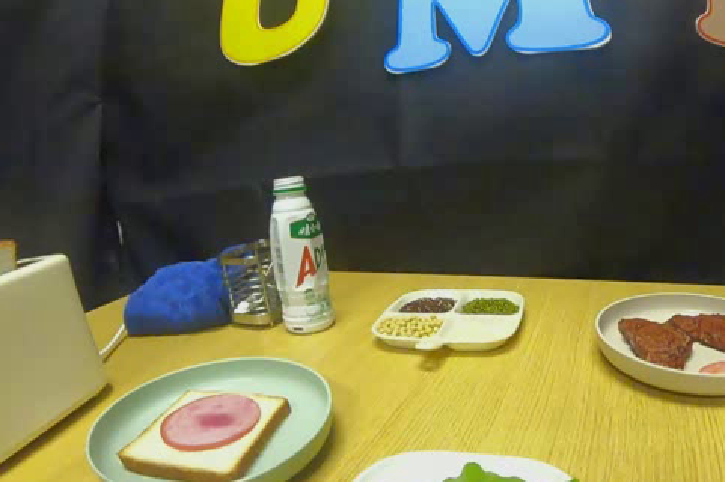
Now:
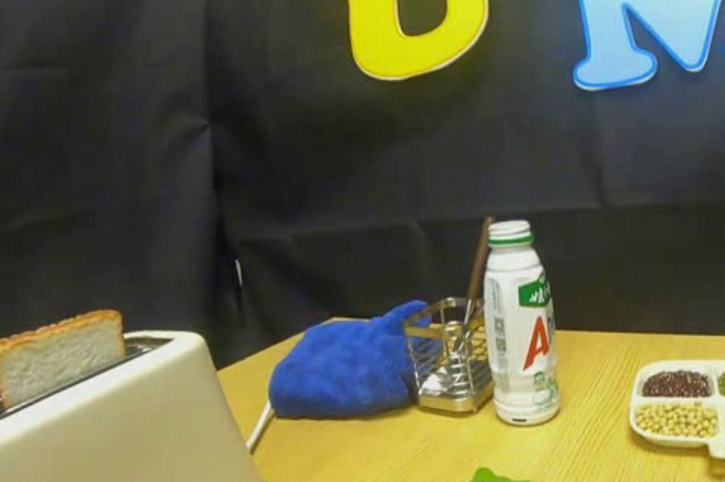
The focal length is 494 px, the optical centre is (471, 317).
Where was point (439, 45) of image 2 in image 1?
[286, 36]
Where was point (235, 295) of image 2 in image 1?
[116, 252]
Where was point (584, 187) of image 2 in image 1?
[383, 152]
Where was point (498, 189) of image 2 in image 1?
[319, 154]
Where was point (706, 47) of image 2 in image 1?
[491, 35]
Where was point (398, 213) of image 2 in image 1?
[243, 177]
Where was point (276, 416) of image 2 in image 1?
[128, 335]
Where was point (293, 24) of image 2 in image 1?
[179, 13]
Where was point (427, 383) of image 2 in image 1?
[240, 305]
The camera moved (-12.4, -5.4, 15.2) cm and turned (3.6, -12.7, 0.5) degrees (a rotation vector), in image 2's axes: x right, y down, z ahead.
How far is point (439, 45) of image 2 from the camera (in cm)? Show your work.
Same point in image 1: (286, 36)
Lens distortion: too large to triangulate
Depth ≈ 64.9 cm
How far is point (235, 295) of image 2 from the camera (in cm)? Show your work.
Same point in image 1: (116, 252)
Lens distortion: too large to triangulate
Depth ≈ 108.8 cm
